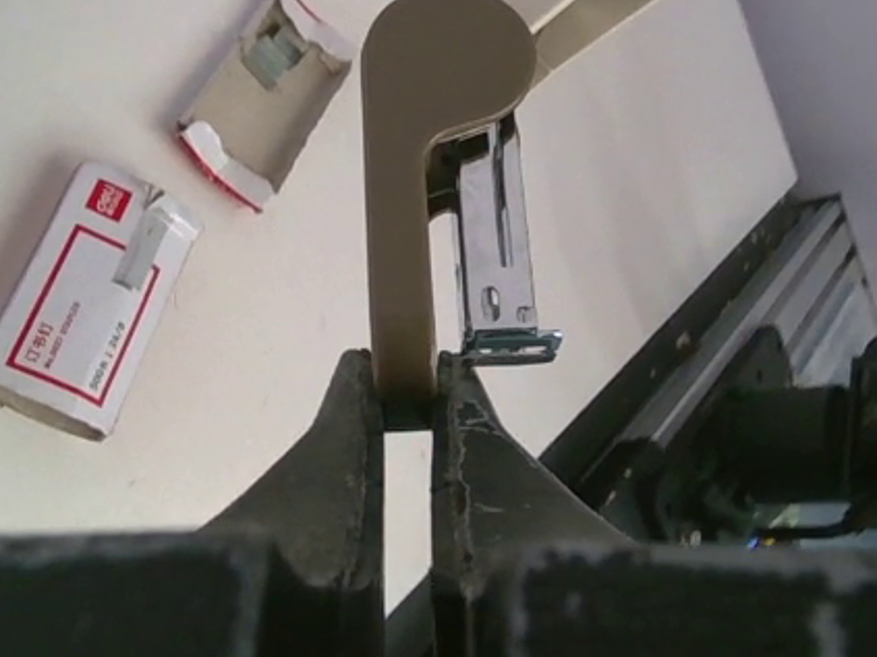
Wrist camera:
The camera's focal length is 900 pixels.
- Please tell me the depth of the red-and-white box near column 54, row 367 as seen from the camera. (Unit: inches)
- ~9in
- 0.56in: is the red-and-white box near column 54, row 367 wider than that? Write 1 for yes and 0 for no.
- 1
